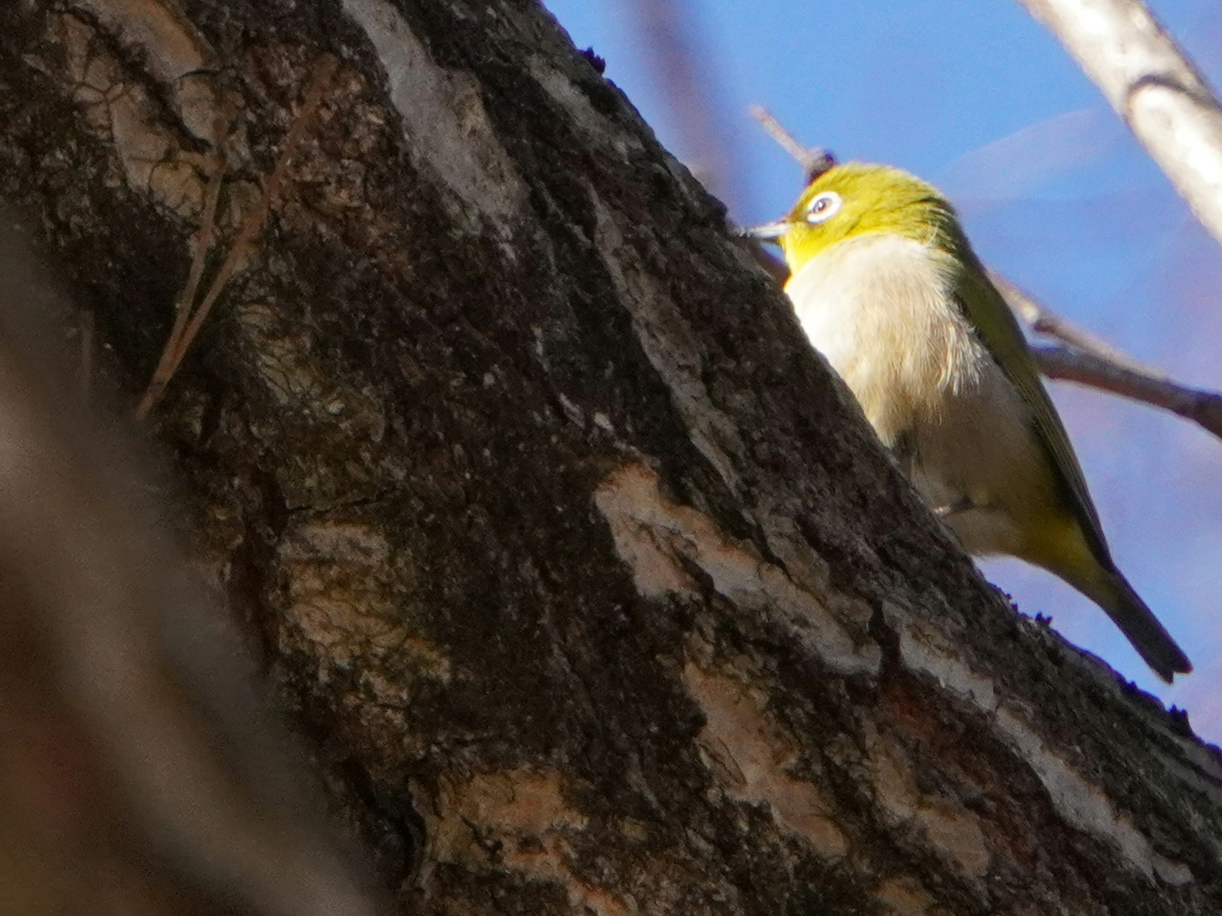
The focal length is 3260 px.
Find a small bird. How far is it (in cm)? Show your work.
Location: (951, 379)
Endpoints: (817, 180), (1162, 679)
Span in pixels = sqrt((1162 - 817)^2 + (679 - 180)^2) = 607 px
Real span: about 10.3 cm
Distance from the camera = focal length * real span / span in pixels = 3260 * 10.3 / 607 = 55.3 cm
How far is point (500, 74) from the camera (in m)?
0.319
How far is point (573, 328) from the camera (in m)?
0.315
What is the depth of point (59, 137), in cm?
30.4
